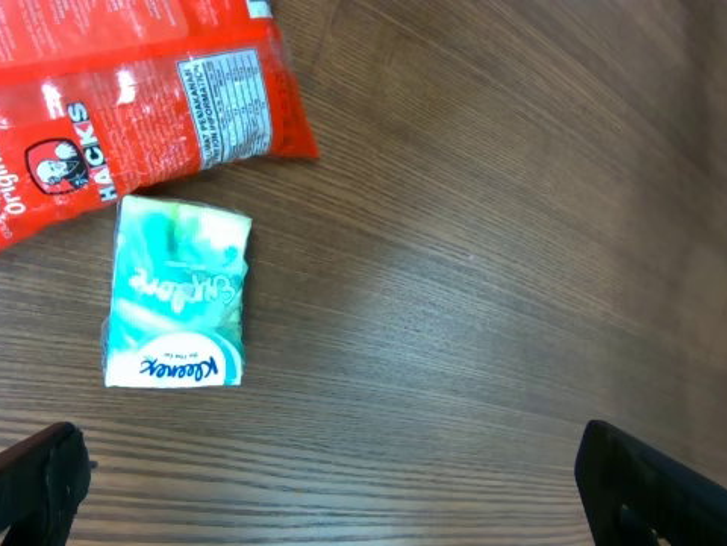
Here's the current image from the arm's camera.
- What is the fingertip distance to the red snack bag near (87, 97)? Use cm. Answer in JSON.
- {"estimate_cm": 13.7}
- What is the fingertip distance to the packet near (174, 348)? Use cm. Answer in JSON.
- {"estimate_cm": 11.0}
